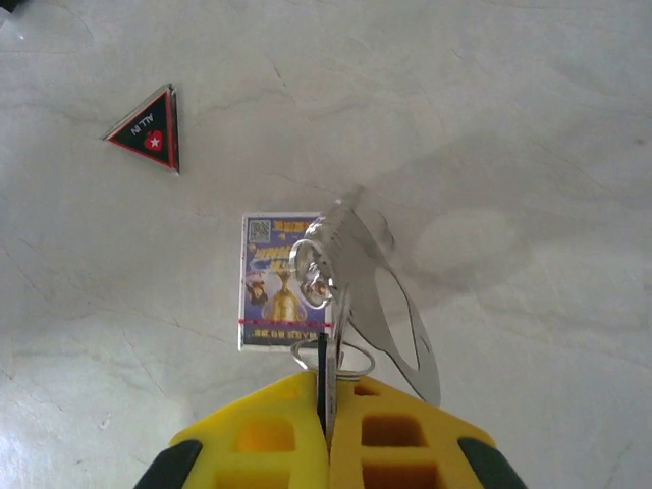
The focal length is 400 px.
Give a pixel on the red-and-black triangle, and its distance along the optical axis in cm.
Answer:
(151, 127), 29.2 cm

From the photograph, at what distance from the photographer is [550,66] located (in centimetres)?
24.9

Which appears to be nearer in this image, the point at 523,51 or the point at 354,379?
the point at 354,379

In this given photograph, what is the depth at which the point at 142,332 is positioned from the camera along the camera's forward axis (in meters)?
0.29

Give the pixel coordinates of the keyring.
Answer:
(314,267)

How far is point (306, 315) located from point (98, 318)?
0.17 meters

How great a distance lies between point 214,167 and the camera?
0.945ft

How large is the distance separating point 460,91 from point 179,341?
10.08 inches

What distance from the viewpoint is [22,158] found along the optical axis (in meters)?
0.32

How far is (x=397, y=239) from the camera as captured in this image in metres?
0.26

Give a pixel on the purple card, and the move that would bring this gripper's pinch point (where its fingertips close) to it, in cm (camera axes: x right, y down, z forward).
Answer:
(273, 285), offset (-3.2, -1.0, 16.0)

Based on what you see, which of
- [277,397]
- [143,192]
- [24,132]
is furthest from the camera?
[24,132]

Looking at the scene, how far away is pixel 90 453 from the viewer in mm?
290

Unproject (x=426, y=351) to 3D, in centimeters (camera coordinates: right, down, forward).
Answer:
(6.6, 6.7, 25.1)

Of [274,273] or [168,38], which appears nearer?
[274,273]

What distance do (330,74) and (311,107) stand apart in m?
0.03

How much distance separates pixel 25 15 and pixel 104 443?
351 millimetres

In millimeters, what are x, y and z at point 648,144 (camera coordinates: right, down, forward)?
(194, -60, 235)

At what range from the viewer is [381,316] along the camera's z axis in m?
0.26

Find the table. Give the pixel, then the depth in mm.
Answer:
(530, 122), 249 mm

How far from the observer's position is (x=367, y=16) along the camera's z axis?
0.27 metres
